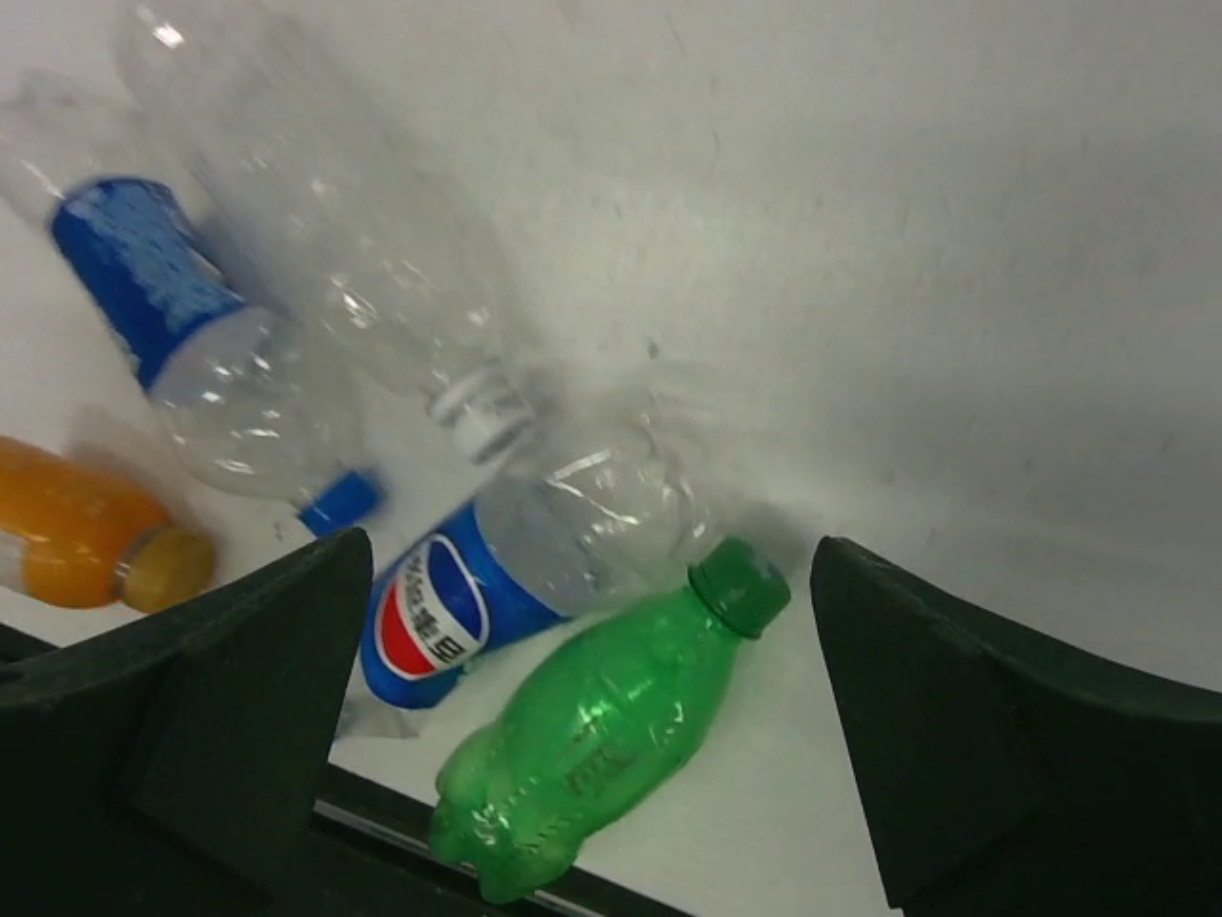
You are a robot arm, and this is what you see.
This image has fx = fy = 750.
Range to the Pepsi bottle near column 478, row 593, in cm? 25.2 centimeters
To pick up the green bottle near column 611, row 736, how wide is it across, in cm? 5.7 centimeters
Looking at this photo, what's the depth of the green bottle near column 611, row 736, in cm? 24.2 centimeters
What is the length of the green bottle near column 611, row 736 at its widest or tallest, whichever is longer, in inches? 6.1 inches
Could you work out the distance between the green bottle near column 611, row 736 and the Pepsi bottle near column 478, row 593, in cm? 6.4 centimeters
